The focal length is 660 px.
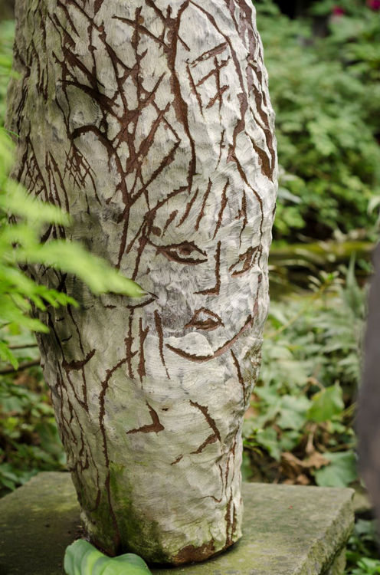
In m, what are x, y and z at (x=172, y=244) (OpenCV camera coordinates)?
(-0.04, -0.11, 1.62)

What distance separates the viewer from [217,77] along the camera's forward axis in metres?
1.59

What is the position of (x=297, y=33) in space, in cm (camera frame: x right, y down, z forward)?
(126, -298, 768)

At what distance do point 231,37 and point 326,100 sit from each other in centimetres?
546

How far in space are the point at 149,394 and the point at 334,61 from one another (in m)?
7.09

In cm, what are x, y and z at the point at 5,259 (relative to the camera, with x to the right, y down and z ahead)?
(-45, -7, 161)

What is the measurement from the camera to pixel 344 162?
6.63 metres

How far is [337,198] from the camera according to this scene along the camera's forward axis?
6586 millimetres

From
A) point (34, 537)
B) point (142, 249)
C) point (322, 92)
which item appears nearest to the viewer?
point (142, 249)

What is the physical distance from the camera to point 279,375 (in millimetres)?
3551

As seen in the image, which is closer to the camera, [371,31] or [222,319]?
[222,319]

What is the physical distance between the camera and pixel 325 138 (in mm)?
6145

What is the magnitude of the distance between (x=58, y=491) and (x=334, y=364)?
6.64ft

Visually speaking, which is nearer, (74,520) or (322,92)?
(74,520)

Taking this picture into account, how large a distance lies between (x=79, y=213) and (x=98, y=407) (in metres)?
0.50

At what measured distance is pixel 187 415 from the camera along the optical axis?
1.69 metres

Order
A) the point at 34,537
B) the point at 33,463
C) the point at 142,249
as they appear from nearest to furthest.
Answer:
the point at 142,249, the point at 34,537, the point at 33,463

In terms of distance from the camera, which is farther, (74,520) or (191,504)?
(74,520)

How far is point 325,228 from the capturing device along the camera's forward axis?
673 cm

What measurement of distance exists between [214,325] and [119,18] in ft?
2.56

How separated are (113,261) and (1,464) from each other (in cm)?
155

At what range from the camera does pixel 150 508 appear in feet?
5.76

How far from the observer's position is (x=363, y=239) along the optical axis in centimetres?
636
